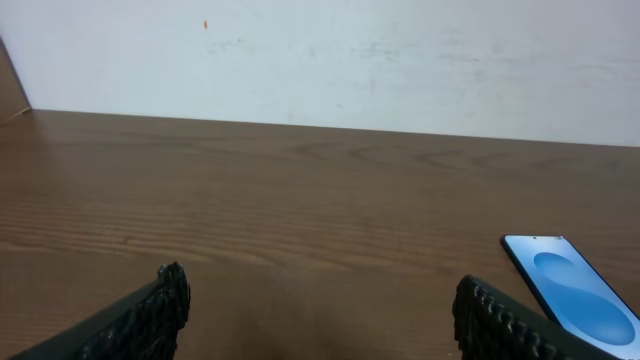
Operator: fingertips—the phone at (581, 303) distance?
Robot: 32.0 centimetres
